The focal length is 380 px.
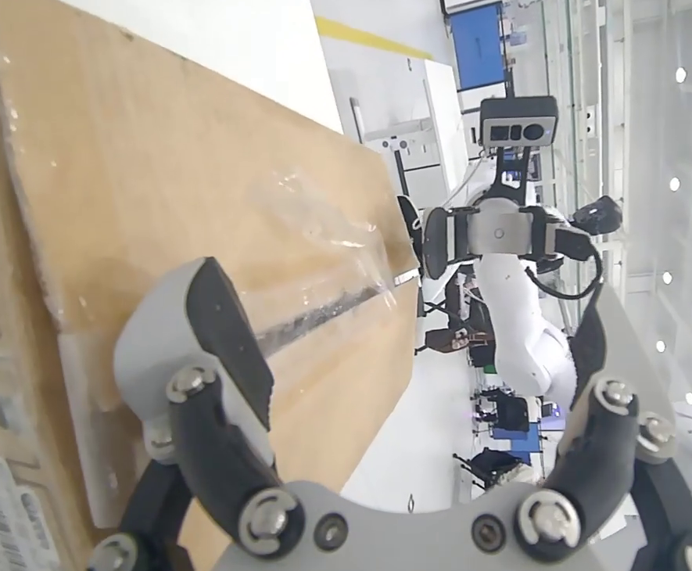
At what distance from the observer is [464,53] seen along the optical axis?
6.93m

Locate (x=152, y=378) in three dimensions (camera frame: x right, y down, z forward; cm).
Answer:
(-4.1, 2.0, 8.7)

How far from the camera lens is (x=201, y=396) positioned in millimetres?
81

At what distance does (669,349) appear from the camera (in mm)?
6256

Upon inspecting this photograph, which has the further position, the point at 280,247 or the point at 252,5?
the point at 252,5

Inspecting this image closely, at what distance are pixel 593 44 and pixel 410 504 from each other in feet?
26.33

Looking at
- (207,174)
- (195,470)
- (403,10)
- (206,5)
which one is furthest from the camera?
(403,10)

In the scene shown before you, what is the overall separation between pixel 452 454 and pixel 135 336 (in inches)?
190.12

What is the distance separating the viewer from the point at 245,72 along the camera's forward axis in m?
0.45

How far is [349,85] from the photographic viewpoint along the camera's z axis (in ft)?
7.87

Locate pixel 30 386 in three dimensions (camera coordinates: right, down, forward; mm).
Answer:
(-81, 26, 107)

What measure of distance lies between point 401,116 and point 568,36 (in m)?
5.55

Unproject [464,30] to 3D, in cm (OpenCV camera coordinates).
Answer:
(225.2, -502.3, 676.4)

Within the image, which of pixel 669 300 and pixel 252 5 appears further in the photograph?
pixel 669 300

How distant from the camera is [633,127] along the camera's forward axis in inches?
232.90

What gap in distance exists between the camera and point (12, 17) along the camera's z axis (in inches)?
3.99

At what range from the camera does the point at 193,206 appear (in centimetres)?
15.1

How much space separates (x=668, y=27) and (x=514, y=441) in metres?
7.49

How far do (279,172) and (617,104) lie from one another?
8.28m

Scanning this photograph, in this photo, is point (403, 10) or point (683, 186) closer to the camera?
point (403, 10)

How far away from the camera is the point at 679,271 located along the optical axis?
585.4cm

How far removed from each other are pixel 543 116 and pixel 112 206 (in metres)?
0.31

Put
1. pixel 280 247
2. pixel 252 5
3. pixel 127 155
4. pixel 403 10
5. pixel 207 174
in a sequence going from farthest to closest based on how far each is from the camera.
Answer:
1. pixel 403 10
2. pixel 252 5
3. pixel 280 247
4. pixel 207 174
5. pixel 127 155
